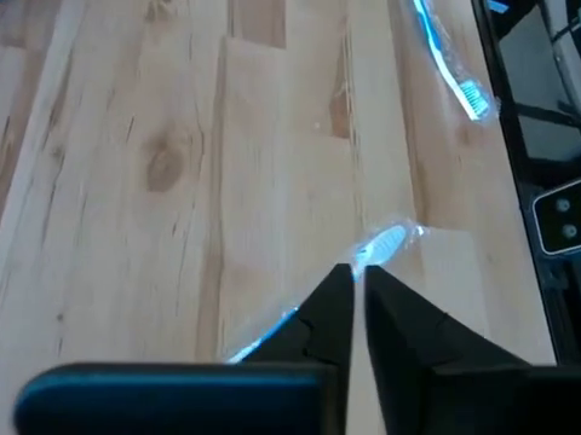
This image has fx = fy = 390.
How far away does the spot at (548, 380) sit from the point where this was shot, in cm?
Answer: The spot at (548, 380) lies at roughly 3.3 centimeters from the camera.
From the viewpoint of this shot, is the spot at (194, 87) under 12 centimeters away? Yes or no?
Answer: no
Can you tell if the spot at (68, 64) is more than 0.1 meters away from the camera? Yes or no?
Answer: yes
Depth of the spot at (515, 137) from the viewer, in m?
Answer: From where the picture was taken, the spot at (515, 137) is about 0.306 meters away.
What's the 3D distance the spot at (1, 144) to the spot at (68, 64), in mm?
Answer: Going straight from the spot at (1, 144) to the spot at (68, 64) covers 57 millimeters.
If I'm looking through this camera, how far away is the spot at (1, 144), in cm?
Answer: The camera sees the spot at (1, 144) at a depth of 19.8 centimeters.
